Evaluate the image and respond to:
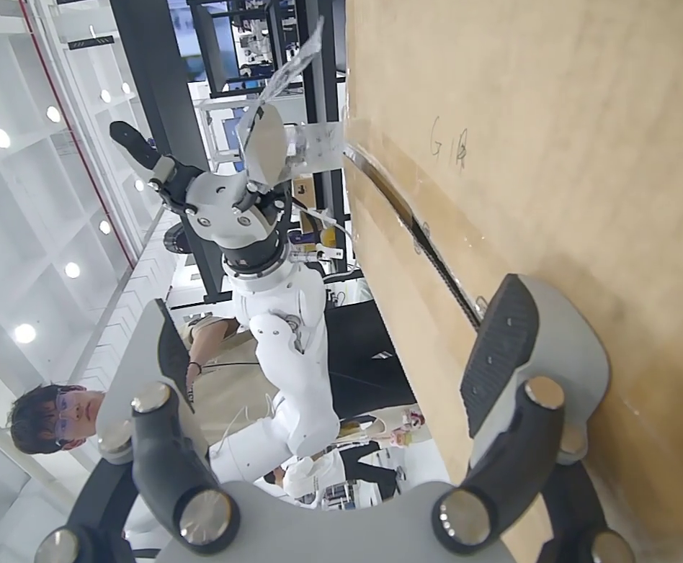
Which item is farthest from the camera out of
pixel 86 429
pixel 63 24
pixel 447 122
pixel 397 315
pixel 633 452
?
pixel 63 24

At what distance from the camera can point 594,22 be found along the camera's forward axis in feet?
0.20

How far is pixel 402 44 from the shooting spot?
162 millimetres

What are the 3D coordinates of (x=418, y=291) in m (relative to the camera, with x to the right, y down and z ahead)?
(0.043, 0.006, 0.200)

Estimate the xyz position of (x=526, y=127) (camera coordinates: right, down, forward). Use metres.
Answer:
(0.053, -0.044, 0.093)

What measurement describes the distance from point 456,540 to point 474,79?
12.6 centimetres

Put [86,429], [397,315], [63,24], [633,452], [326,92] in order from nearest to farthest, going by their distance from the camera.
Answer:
1. [633,452]
2. [397,315]
3. [326,92]
4. [86,429]
5. [63,24]

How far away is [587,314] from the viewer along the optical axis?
0.08m

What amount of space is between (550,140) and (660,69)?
3.3cm

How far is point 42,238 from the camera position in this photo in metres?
4.13

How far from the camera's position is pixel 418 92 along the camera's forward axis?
0.510ft

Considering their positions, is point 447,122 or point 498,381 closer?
point 498,381

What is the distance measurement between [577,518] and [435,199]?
123 mm

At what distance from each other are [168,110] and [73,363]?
16.275 feet

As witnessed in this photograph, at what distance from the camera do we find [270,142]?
25.1 centimetres

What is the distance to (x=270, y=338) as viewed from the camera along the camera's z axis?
416 mm

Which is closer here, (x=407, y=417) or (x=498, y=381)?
(x=498, y=381)

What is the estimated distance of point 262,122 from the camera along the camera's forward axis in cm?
23.8

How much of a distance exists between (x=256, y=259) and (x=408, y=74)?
9.11 inches

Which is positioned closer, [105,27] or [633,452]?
[633,452]

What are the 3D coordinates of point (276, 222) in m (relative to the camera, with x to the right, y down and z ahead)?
(-0.063, -0.055, 0.327)

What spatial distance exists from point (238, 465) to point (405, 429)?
0.90m

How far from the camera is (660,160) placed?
59mm
